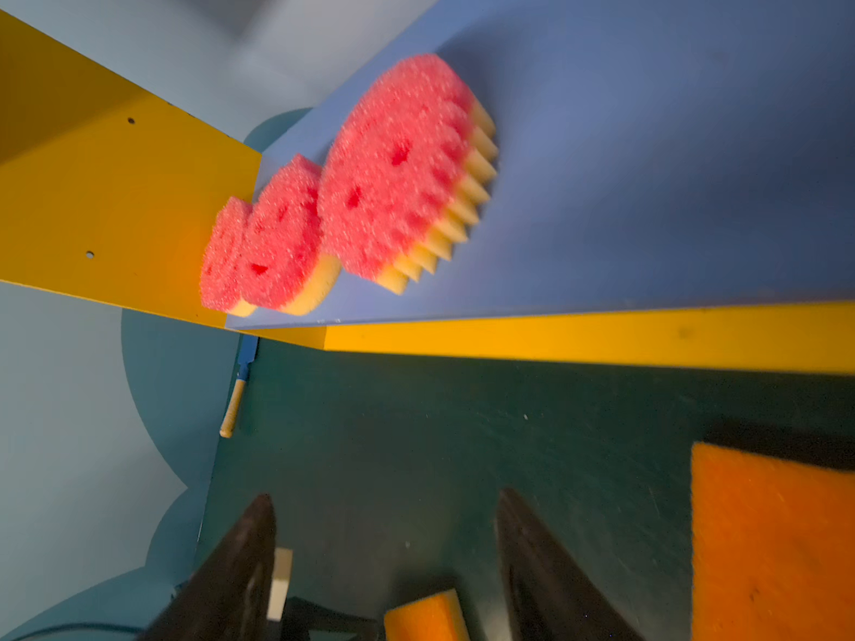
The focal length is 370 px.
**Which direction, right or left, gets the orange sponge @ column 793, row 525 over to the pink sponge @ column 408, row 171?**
Left

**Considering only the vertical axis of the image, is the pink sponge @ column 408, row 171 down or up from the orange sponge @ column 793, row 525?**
Up

